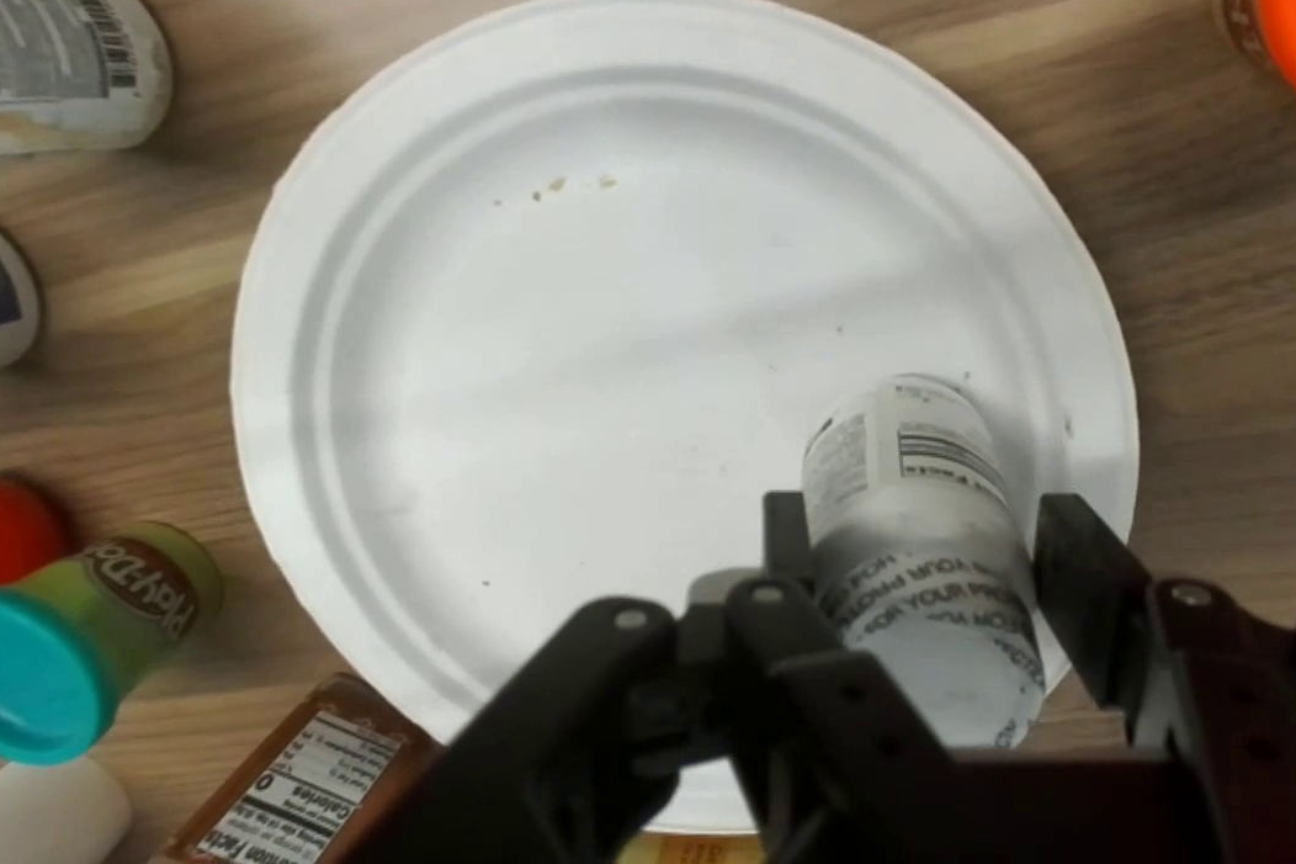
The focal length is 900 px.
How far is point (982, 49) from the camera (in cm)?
19.3
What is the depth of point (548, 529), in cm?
25.1
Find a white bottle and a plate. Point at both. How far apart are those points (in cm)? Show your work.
White bottle: at (912, 451), depth ~ 17.6 cm
Plate: at (562, 358), depth ~ 23.3 cm
Gap across the image ~ 8.4 cm
Depth gap = 23.3 - 17.6 = 5.7 cm
Straight-line distance = sqrt(gap across the image**2 + depth gap**2) = sqrt(8.4**2 + 5.7**2) = 10.2 cm
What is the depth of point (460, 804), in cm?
8.6
